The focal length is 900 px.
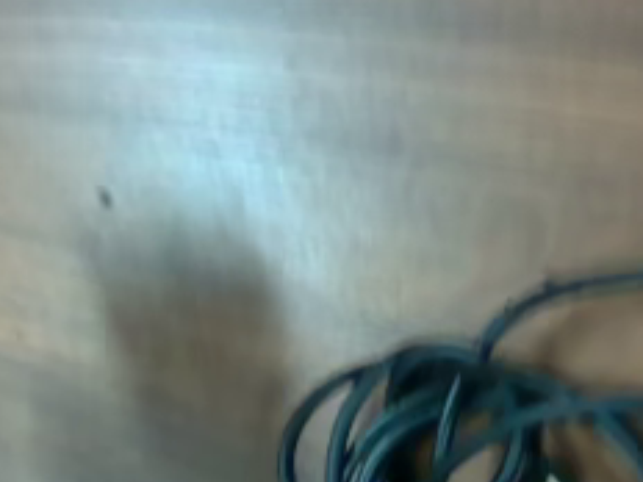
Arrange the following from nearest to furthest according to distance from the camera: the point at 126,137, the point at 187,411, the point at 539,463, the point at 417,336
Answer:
1. the point at 539,463
2. the point at 417,336
3. the point at 187,411
4. the point at 126,137

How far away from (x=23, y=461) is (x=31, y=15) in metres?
0.189

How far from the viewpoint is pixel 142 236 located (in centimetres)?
34.8

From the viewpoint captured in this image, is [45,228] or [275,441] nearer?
[275,441]

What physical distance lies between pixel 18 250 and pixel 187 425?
0.362 ft

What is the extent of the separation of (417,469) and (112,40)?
0.209 meters

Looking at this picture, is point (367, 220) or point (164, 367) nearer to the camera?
point (367, 220)

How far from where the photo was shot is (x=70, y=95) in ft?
1.220

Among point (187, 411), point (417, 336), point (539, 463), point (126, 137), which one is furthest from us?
point (126, 137)

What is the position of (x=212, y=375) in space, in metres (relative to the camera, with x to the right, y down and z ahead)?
(-0.041, 0.050, 0.328)

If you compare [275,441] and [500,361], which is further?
[275,441]

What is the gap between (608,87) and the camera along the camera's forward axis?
0.931ft

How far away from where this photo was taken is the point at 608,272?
0.276m

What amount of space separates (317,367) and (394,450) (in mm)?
45

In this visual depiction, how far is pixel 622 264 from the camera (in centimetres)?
27.5

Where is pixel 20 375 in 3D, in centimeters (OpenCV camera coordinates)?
(-12.6, 5.6, 36.6)

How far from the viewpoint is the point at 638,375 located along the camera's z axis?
26.9cm

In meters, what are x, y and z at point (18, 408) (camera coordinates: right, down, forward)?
(-0.127, 0.070, 0.364)

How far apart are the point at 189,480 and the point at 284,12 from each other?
0.575 ft

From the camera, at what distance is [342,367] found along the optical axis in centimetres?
30.7

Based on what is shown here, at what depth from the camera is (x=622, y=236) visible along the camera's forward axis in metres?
0.276

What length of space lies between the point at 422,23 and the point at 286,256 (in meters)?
0.091

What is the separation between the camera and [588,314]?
277 mm
